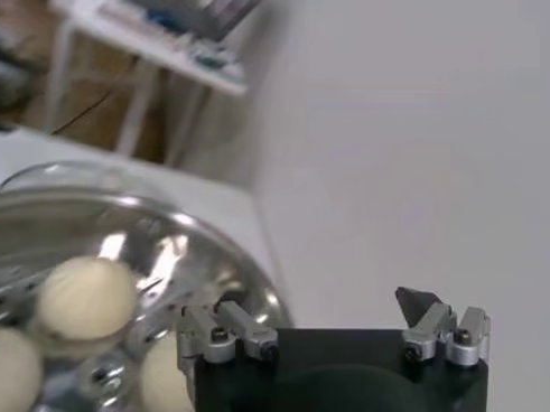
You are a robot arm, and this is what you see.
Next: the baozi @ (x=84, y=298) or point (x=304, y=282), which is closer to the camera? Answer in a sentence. The baozi @ (x=84, y=298) sits closer.
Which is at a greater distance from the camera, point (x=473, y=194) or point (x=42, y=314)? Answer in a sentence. Point (x=473, y=194) is farther.
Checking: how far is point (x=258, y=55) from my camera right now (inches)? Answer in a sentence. Its depth is about 48.3 inches.
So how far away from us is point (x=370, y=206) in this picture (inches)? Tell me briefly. Close to 21.6 inches.
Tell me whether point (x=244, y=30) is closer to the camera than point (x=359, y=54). Nope.
